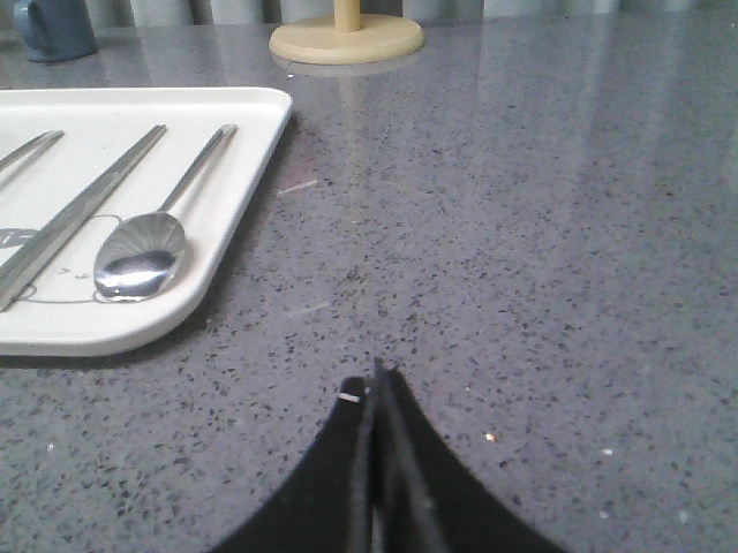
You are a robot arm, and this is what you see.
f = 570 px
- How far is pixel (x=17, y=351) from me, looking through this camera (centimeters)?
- approximately 19.4 cm
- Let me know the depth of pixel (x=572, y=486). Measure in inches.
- approximately 6.1 in
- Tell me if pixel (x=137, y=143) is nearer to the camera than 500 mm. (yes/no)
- yes
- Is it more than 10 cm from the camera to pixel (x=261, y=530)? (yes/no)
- no
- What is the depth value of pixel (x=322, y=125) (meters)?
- approximately 0.379 m
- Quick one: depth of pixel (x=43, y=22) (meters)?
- approximately 0.514 m
